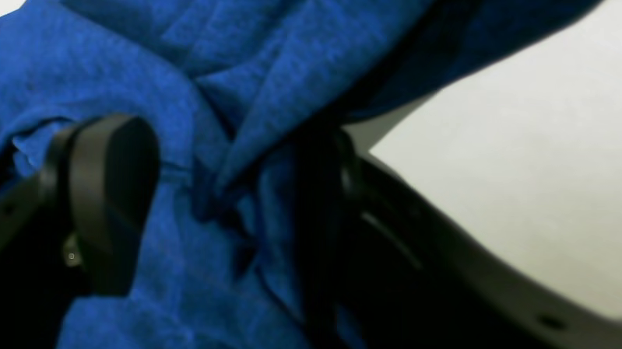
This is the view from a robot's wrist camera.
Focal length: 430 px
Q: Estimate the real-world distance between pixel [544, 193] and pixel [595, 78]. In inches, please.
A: 0.9 inches.
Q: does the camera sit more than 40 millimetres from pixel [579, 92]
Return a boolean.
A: True
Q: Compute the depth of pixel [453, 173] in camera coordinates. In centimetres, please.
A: 10.2 centimetres.
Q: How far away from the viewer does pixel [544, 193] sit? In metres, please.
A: 0.094 metres.
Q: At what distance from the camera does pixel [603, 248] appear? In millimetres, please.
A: 90 millimetres.
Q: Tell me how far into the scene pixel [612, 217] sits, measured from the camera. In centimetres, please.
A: 8.9 centimetres.
